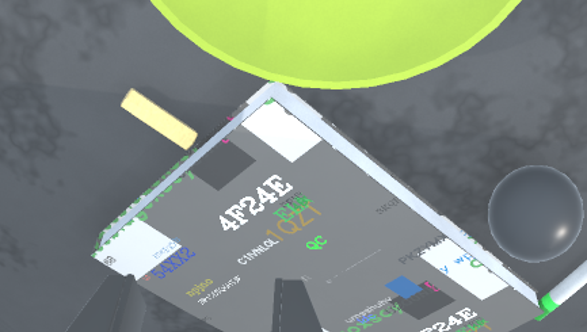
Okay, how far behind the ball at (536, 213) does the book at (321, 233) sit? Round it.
0.04 metres
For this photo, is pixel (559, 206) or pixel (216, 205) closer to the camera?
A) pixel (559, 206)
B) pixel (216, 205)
A) pixel (559, 206)
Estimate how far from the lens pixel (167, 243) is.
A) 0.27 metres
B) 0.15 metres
A) 0.27 metres
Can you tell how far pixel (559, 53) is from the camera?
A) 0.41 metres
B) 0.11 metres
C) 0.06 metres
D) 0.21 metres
D) 0.21 metres
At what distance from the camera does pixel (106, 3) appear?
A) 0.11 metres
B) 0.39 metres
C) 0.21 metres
C) 0.21 metres
